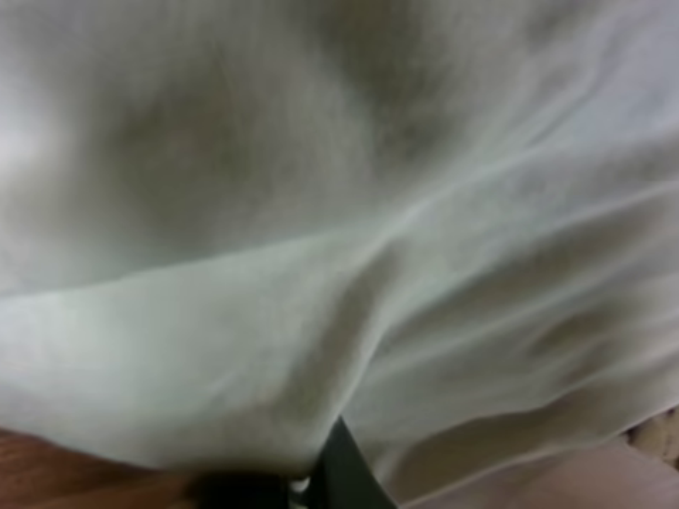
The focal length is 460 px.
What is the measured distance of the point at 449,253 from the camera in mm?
94

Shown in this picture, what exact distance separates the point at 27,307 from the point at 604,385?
0.16 metres

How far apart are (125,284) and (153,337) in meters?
0.01

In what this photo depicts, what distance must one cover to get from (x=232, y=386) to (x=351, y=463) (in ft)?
0.09

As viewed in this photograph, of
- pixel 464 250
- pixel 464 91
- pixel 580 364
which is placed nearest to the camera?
pixel 464 91

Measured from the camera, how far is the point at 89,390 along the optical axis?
0.07 meters

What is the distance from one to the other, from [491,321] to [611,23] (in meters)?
0.06

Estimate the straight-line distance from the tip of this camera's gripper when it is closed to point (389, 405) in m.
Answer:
0.03

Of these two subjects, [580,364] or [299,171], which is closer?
[299,171]

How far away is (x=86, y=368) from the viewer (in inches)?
2.82

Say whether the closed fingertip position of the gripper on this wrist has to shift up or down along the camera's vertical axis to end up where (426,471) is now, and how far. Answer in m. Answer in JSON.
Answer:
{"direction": "down", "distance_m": 0.026}

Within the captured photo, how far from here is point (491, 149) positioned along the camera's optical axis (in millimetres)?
85

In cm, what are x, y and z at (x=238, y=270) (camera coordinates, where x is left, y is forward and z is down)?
(1.7, 7.6, 0.3)

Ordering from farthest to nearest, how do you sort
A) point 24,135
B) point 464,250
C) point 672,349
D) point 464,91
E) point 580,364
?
point 672,349 > point 580,364 > point 464,250 > point 464,91 > point 24,135

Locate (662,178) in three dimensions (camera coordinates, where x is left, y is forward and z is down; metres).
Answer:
(-0.075, 0.112, -0.018)

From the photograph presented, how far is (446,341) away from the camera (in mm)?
107

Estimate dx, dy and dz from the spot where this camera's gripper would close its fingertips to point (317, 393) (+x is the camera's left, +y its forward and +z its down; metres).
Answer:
(-0.004, -0.007, -0.007)

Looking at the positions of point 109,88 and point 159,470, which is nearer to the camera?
point 109,88

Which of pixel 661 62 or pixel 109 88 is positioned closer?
pixel 109 88

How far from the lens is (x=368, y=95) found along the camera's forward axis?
2.72 inches

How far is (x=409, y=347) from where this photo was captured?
103 mm

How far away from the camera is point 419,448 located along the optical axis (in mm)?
127

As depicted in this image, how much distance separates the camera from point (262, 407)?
0.09 m

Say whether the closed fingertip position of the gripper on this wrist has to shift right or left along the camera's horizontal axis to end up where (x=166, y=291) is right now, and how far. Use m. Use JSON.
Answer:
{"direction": "left", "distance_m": 0.019}

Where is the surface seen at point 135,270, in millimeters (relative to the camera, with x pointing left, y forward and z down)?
(31, 68, 2)

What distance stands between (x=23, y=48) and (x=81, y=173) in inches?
0.62
